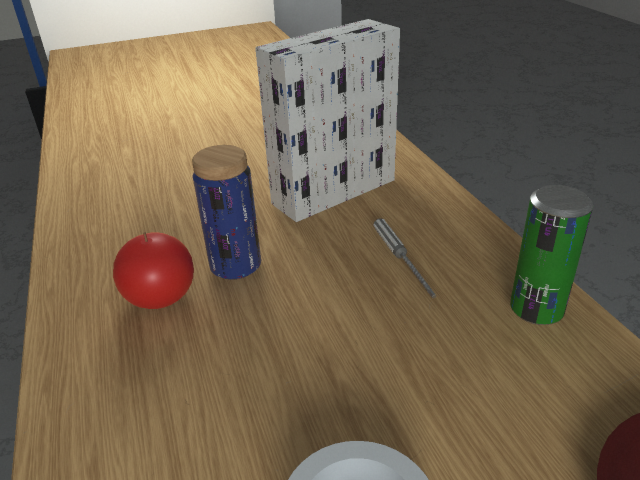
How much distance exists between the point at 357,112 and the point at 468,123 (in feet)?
6.83

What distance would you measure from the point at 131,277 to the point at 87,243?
188 millimetres

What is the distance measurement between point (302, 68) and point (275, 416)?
14.71 inches

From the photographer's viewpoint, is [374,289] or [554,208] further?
[374,289]

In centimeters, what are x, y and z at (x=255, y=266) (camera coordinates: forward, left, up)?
(65.8, 7.3, -3.0)

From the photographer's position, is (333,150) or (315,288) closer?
(315,288)

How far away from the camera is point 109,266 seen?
2.258ft

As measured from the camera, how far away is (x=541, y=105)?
2.81m

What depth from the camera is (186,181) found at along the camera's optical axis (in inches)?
33.54

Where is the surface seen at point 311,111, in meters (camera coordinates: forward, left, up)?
(0.684, 0.010, 0.151)

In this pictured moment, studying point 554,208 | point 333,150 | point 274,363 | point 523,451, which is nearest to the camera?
point 523,451

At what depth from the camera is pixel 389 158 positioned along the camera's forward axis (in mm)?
802

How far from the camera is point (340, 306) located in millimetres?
614

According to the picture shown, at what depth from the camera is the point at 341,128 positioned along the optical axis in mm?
724

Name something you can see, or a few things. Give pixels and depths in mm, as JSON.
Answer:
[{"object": "can", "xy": [550, 253], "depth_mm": 526}, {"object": "screwdriver", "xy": [398, 249], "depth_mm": 669}]

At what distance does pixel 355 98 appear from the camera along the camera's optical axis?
716 mm

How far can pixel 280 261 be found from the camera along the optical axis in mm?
683

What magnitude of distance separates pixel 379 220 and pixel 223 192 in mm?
216
